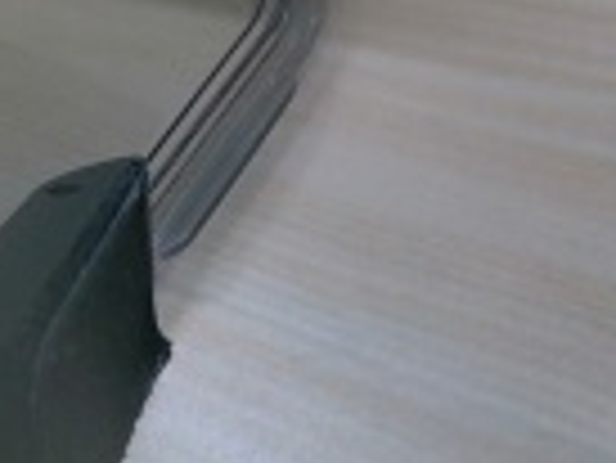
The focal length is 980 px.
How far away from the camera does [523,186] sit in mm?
163

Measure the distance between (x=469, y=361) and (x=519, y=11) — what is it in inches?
3.02

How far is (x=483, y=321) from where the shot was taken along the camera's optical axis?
0.15m

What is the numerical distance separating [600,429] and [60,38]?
0.445 feet

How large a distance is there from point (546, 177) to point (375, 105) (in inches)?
1.40

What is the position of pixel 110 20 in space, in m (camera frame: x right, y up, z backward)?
(-0.042, 0.045, -0.209)

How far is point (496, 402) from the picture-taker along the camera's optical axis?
14.2 cm

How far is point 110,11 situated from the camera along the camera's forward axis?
0.21 meters

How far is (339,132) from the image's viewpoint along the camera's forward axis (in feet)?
0.58

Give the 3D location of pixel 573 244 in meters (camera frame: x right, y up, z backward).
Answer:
(0.043, -0.002, -0.155)

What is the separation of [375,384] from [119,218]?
69 millimetres

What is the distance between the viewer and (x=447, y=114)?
0.577 feet

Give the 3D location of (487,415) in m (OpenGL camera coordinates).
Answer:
(0.026, -0.026, -0.141)

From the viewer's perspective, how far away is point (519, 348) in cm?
14.6

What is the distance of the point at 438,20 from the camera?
7.49 inches

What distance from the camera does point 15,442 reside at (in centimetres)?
7.0
